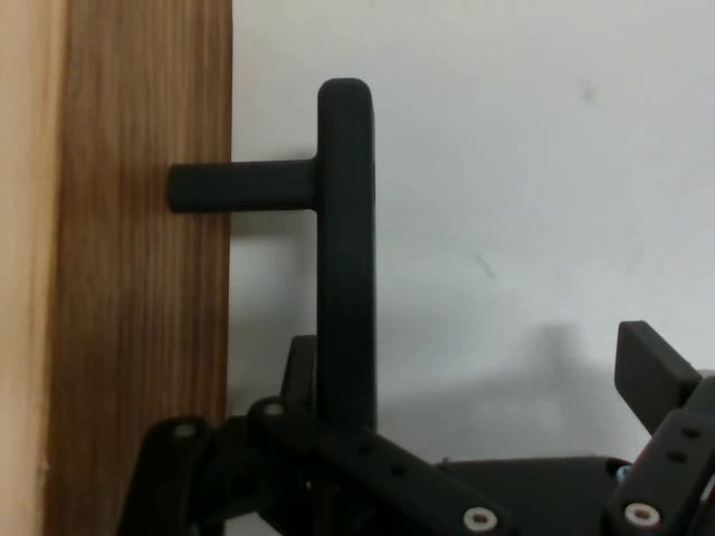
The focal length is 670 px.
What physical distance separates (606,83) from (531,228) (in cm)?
5.6

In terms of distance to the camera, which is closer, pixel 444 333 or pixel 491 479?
pixel 491 479

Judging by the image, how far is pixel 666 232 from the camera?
0.722 feet

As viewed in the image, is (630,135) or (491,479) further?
(630,135)

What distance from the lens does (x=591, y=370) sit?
216 mm

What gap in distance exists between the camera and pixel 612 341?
0.711 feet

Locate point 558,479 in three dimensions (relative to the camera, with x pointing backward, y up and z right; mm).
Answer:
(-113, -35, 33)

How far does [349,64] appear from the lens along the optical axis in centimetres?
24.3

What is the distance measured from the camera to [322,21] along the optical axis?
0.811ft

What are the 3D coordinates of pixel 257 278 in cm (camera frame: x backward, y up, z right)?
(-23.6, -0.4, -3.5)

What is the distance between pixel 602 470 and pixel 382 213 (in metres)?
0.134

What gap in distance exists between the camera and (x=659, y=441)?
11.3 cm

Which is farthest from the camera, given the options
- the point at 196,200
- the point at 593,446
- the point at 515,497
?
the point at 593,446

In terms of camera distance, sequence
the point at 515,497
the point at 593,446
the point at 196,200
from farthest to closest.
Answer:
the point at 593,446 > the point at 196,200 > the point at 515,497

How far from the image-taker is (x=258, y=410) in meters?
0.135

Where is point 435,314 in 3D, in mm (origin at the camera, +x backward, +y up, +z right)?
(-225, -16, 26)

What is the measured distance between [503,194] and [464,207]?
14 mm

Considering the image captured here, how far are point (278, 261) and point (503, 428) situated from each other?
0.306 ft

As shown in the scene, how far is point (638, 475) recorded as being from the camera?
0.104 m

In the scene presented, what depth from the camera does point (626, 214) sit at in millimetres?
223

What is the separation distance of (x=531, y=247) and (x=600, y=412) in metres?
0.057

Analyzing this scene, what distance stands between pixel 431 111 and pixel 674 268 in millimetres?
95

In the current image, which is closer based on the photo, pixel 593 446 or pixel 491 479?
pixel 491 479
